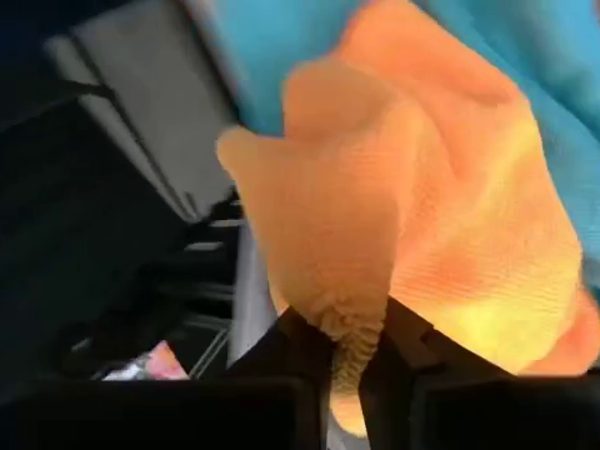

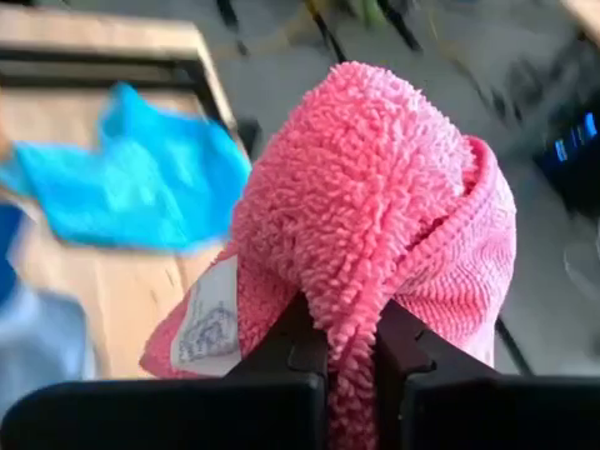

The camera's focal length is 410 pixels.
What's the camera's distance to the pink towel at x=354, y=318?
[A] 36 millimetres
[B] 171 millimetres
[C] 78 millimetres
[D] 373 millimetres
[C] 78 millimetres
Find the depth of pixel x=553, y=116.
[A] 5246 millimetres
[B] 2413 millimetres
[B] 2413 millimetres
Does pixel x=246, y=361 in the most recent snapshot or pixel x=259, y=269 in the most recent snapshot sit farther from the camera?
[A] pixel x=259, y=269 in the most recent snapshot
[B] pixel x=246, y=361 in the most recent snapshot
[A] pixel x=259, y=269 in the most recent snapshot
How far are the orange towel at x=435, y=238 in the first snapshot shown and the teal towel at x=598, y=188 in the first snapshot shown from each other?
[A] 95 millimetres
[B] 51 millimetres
[A] 95 millimetres
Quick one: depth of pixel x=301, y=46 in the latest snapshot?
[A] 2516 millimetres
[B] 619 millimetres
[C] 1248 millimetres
[A] 2516 millimetres
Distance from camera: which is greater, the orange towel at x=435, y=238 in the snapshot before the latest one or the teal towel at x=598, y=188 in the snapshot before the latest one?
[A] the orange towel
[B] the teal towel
[B] the teal towel
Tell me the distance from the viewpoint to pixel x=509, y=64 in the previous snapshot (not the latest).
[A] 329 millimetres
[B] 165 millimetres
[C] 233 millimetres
[B] 165 millimetres
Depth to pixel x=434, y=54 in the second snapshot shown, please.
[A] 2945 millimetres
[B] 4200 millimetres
[A] 2945 millimetres
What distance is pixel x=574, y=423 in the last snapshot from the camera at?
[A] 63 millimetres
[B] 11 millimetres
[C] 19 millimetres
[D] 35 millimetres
[D] 35 millimetres
